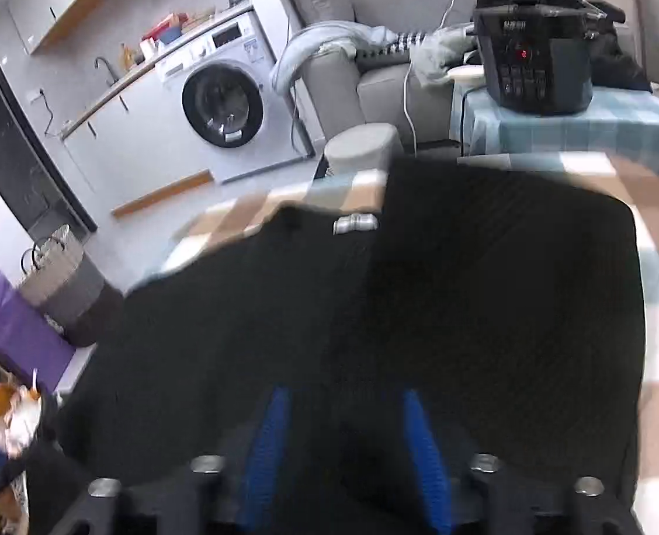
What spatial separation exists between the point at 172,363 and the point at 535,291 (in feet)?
1.047

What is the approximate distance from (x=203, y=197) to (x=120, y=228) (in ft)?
3.306

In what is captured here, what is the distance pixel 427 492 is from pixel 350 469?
12.8 centimetres

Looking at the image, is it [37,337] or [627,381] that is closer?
[627,381]

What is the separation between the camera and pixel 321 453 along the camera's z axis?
0.194 m

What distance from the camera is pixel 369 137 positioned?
1.395 metres

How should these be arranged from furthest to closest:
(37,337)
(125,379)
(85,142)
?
(85,142), (37,337), (125,379)

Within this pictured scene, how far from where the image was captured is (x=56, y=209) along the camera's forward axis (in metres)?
2.562

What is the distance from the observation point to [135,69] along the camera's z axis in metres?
1.866

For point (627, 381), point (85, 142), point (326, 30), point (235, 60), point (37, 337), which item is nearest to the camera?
point (627, 381)

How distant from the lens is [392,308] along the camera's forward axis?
25.4cm

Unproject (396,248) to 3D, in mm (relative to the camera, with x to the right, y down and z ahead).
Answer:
(52, -15, 273)

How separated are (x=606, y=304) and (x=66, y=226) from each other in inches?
71.03

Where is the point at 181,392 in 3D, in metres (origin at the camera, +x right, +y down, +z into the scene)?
(-0.131, 0.107, 0.281)

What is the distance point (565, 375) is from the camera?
6.97 inches

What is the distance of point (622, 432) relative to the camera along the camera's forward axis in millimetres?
136

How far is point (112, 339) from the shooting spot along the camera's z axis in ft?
1.273

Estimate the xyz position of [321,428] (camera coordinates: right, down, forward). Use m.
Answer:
(-0.005, 0.099, 0.206)

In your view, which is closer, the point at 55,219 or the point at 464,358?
the point at 464,358

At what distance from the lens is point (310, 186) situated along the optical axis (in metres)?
0.527

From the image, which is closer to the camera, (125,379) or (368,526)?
(368,526)

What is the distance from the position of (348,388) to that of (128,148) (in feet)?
9.052

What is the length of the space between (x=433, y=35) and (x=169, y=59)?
1504mm
